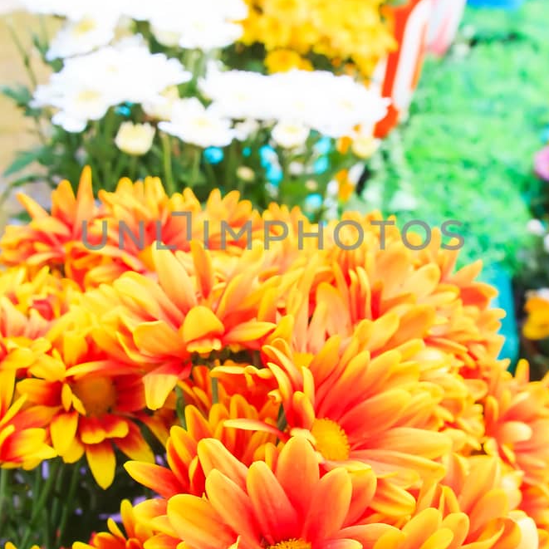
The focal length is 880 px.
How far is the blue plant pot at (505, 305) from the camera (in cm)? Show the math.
Opposite edges: (491, 262), (513, 367)
True size ≈ 26.0 cm
Size in pixels = √((513 - 491)² + (367 - 262)²) = 107 px
Distance = focal length · true size / size in pixels = 880 · 26.0 / 107 = 213.8 cm
